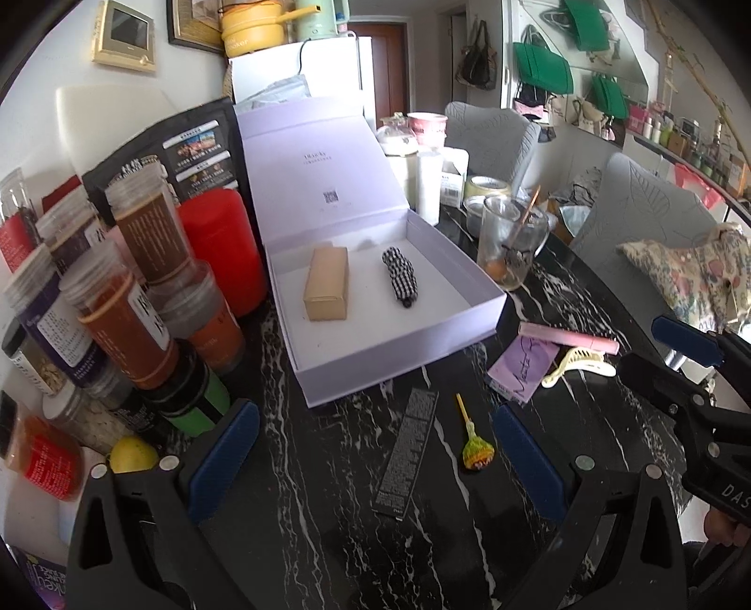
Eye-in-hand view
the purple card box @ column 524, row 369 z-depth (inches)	10.3
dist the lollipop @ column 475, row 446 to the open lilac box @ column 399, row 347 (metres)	0.109
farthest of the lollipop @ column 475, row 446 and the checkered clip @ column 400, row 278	checkered clip
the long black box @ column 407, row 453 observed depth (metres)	0.211
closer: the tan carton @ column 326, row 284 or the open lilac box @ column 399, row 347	open lilac box
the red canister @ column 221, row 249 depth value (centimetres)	27.7
